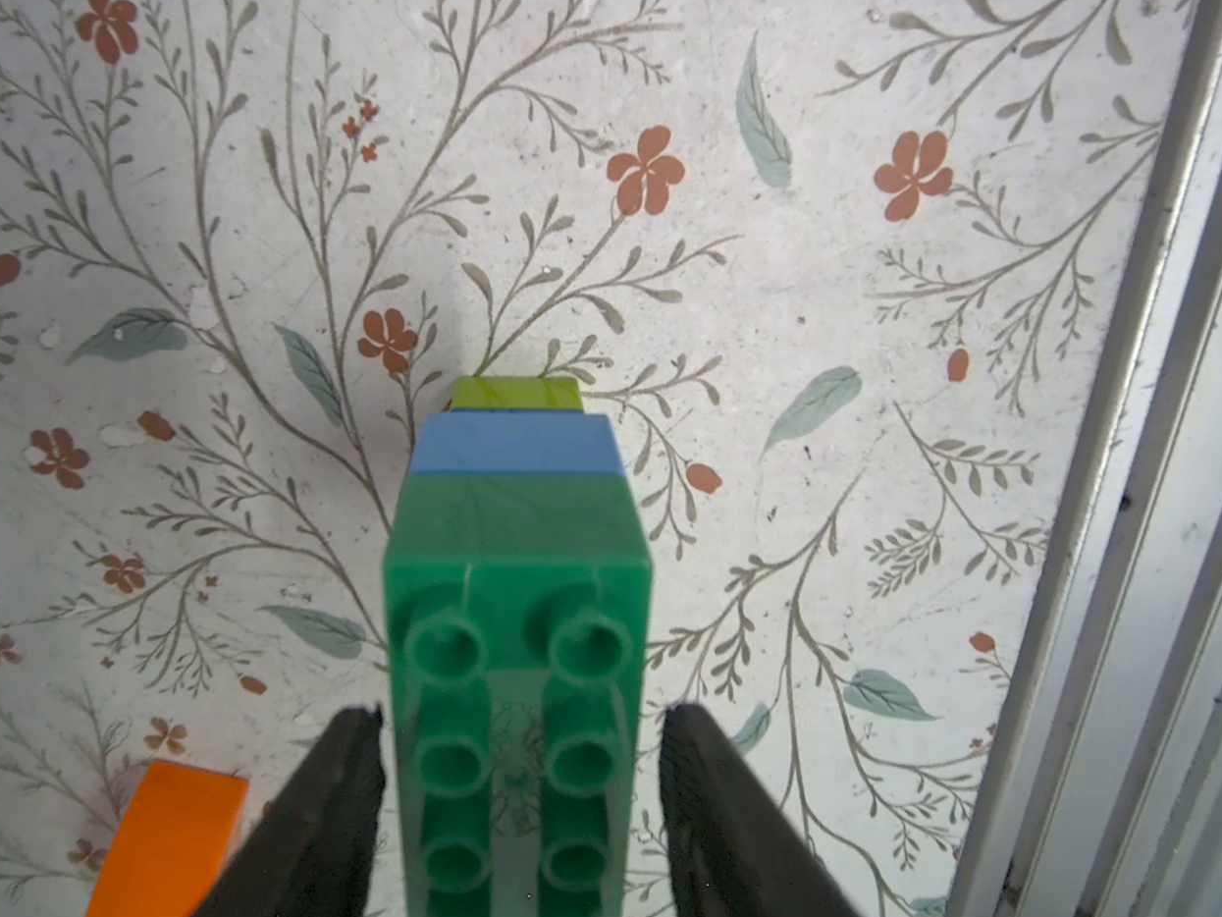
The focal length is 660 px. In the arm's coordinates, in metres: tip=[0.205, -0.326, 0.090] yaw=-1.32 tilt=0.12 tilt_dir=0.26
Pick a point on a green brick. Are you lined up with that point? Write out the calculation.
Green brick: at (520, 879)
Spot straight below the gripper: (538, 742)
Gap right in the image ≈ -0.002 m
Gap up in the image ≈ 0.000 m
Image right, in the arm's axes = (cos(yaw), sin(yaw)) = (cos(-1.32), sin(-1.32)) = (0.248, -0.969)
Image up, in the arm's axes = (-sin(yaw), cos(yaw)) = (0.969, 0.248)
Move = gap right * image right + gap up * image up = -0.002 * (0.248, -0.969) + 0.000 * (0.969, 0.248) = (0.000, 0.002) m
Goal = tip + move = (0.205, -0.326) + (0.000, 0.002) = (0.205, -0.324) m
Distance to move = sqrt(0.000^2 + 0.002^2) = 0.002 m
Lined up (within 0.02 m)? 0.002 < 0.02, so yes
